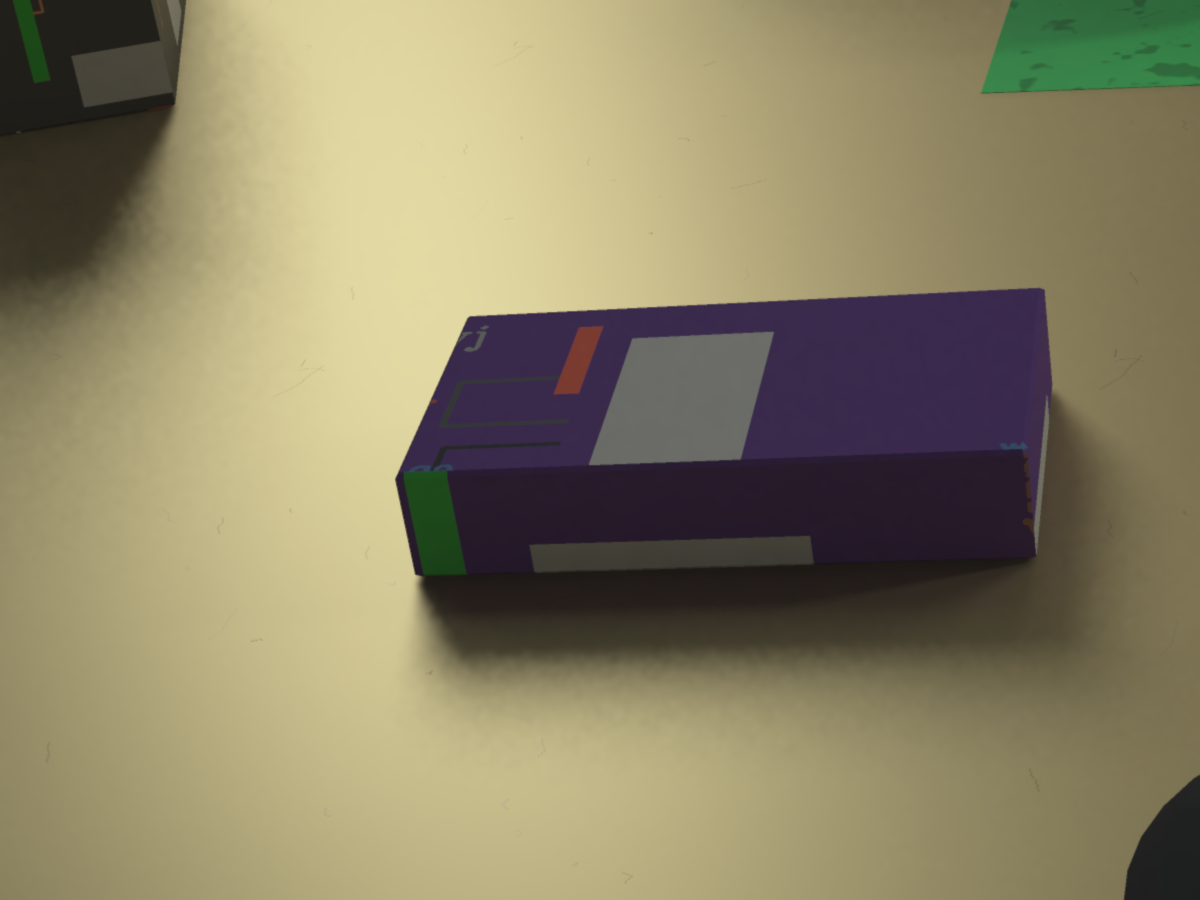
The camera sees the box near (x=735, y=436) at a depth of 0.483 metres.
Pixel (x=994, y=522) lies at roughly 0.473 metres from the camera.
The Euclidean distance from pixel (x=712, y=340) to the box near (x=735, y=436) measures 0.035 metres.
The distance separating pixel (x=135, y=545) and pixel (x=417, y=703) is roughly 0.081 metres.
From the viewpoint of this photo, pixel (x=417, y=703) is 0.466 metres away.
